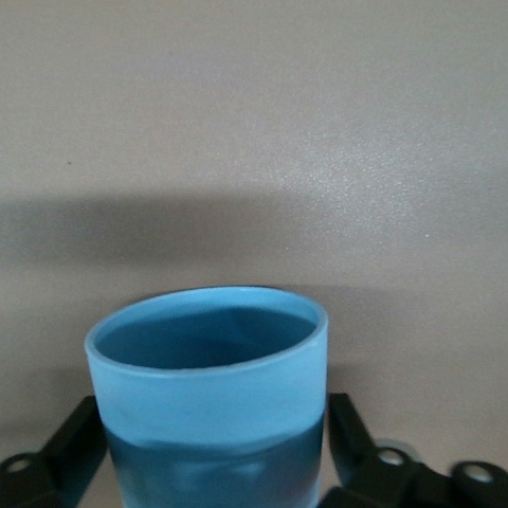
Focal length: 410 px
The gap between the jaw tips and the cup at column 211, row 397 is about 5.8 centimetres.
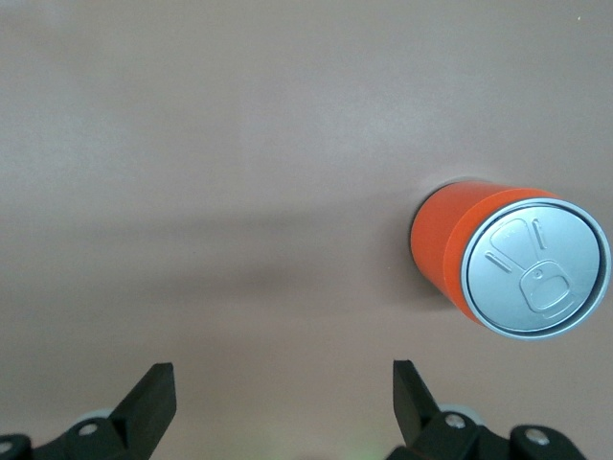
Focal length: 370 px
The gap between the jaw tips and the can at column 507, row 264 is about 34.1 centimetres.
